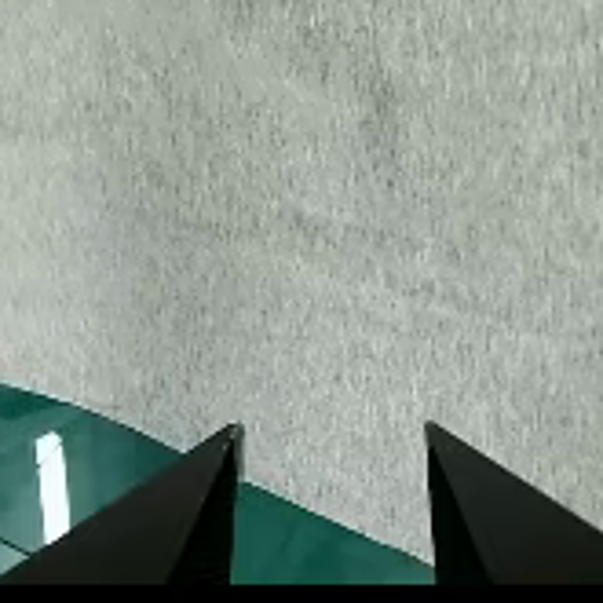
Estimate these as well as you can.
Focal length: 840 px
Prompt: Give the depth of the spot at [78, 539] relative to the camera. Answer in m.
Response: 0.115 m.

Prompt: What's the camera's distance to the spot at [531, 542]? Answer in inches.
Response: I'd say 4.4 in.

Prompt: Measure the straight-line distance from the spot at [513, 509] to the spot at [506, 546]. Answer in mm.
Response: 11 mm

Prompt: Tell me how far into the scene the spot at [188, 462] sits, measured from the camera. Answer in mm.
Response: The camera is 145 mm from the spot at [188, 462].

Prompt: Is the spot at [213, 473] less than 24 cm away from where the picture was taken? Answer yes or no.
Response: Yes

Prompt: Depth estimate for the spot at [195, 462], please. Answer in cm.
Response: It's about 14.5 cm away.

